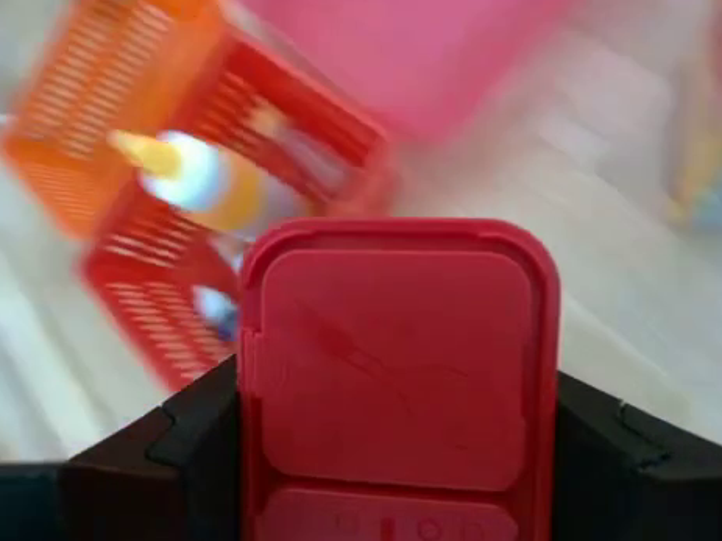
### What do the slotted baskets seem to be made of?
They seem to be made of plastic.

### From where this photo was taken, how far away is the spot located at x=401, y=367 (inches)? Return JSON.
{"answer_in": 2.9}

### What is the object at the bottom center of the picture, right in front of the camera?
It is a red, rounded rectangular plastic object, like a container or lid.

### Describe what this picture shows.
A red rounded plastic object is close to the camera between dark gripper parts, with blurry colorful baskets, a bottle with a yellow tip and a pink item on a pale surface behind it.

